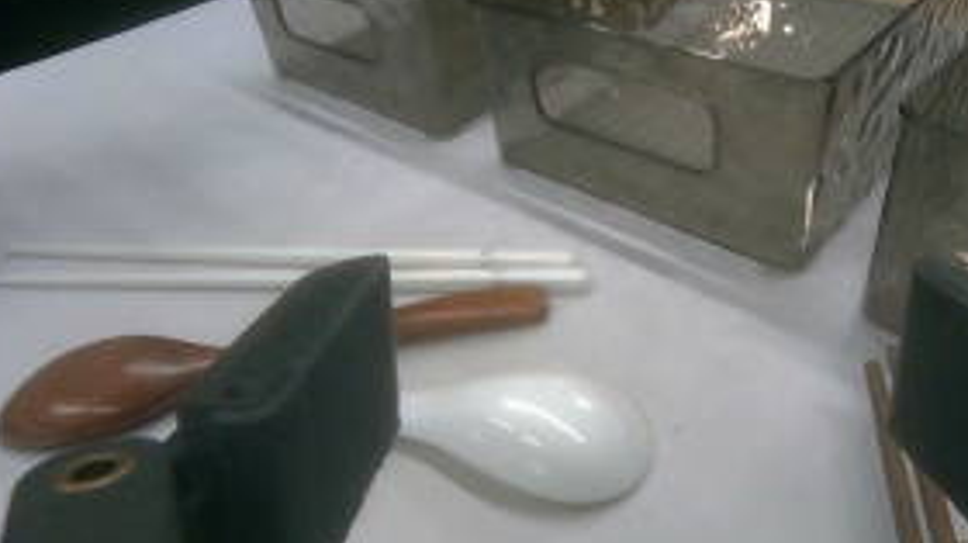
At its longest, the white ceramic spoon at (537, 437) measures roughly 70 millimetres.
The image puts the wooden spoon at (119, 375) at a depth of 239 millimetres.
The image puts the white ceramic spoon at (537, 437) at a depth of 219 millimetres.
